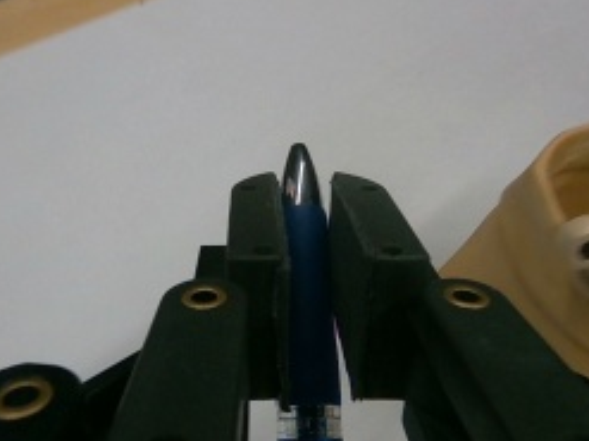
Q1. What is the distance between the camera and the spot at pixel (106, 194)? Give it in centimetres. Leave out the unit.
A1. 22.2

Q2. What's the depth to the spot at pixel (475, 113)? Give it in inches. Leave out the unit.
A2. 10.7

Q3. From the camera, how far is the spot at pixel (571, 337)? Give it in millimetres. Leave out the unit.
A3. 122

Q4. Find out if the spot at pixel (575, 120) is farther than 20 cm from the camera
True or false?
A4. true

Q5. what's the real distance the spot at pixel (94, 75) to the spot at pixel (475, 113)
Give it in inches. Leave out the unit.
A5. 7.9

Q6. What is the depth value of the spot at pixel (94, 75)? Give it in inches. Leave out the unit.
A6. 10.8

